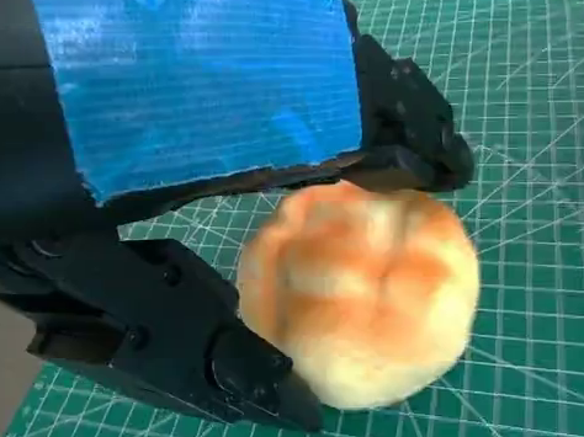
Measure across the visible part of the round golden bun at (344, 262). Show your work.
Real span ≈ 7.6 cm
Edges: (282, 198), (447, 369)
Span in pixels = sqrt((447 - 282)^2 + (369 - 198)^2) = 238 px
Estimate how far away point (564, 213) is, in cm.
18.1
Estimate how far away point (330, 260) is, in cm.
13.7
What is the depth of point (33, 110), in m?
0.05
